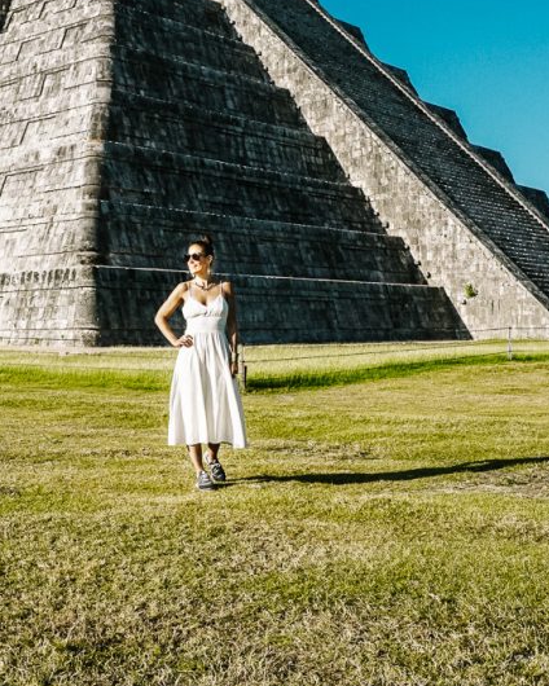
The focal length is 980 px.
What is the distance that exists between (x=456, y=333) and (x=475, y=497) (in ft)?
64.1

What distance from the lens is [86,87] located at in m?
21.1

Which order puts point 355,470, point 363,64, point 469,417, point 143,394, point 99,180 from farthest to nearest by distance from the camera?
point 363,64, point 99,180, point 143,394, point 469,417, point 355,470

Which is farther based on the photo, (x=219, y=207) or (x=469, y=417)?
(x=219, y=207)

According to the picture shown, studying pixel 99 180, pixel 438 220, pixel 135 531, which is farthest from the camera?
pixel 438 220

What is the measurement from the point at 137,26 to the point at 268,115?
449 cm

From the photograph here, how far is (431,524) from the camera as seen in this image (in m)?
5.17

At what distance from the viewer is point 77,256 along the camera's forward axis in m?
18.0

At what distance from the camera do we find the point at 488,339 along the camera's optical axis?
23.9 m

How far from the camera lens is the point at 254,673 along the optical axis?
330 centimetres

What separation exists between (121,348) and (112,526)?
11879 mm

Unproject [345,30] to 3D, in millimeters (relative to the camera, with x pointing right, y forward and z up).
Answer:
(2602, 35158, 11440)

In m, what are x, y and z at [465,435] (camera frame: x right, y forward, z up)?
(1.61, 8.52, -0.76)

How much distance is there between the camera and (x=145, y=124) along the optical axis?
21.4 meters

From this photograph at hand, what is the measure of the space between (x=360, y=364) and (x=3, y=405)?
582 cm

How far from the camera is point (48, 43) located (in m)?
24.0

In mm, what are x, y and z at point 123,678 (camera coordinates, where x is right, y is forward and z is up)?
(-482, 3254, -1057)

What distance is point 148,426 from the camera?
9183 mm

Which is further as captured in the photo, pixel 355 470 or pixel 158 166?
pixel 158 166

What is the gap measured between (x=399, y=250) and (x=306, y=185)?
303 cm

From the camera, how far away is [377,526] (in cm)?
516

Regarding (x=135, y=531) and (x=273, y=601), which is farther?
(x=135, y=531)

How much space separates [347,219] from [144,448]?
723 inches
